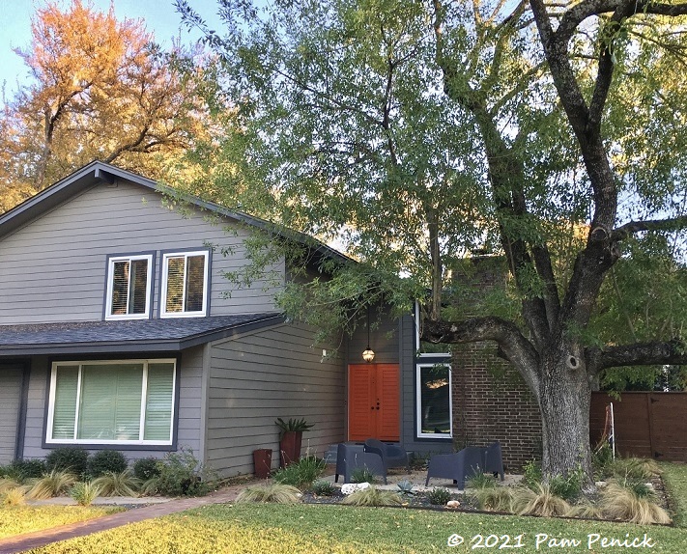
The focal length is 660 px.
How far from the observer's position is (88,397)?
468 inches

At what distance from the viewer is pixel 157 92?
24391 mm

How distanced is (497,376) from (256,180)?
19.9ft

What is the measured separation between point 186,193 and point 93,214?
14.0ft

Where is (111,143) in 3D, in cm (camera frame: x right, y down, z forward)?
(-843, -487, 2392)

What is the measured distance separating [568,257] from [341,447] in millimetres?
4655

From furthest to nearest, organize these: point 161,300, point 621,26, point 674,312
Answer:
1. point 161,300
2. point 674,312
3. point 621,26

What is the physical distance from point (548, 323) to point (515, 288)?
695 millimetres

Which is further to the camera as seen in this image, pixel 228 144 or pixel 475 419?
pixel 475 419

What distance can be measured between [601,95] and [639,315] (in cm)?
354

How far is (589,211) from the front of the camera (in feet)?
31.8

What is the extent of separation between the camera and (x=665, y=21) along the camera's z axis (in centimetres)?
1006

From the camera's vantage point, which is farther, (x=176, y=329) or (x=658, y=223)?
(x=176, y=329)

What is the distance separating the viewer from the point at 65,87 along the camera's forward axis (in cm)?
2342

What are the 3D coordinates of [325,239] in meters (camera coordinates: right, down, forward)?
(-0.29, -0.59, 10.45)

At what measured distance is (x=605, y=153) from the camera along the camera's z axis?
859 centimetres

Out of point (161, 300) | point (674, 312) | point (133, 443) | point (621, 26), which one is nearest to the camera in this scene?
point (621, 26)

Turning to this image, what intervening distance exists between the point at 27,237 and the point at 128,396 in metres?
5.75

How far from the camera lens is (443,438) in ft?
45.3

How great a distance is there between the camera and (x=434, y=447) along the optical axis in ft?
45.4

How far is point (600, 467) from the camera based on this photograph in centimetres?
1159

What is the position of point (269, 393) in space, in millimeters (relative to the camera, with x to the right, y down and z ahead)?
(-1456, 2279, 12875)

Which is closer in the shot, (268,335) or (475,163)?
(475,163)
